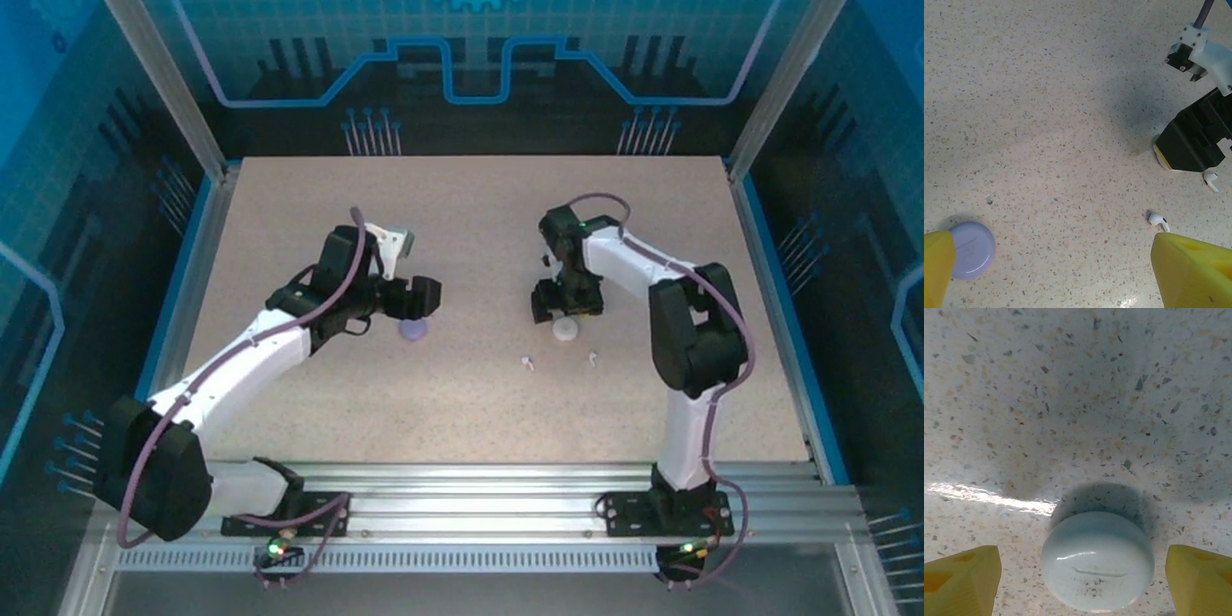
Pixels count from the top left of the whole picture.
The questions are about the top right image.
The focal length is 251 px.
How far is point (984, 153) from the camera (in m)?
0.271
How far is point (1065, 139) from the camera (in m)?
0.308
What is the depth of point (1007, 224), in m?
0.254
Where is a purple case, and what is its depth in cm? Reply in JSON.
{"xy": [971, 249], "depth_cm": 21.9}
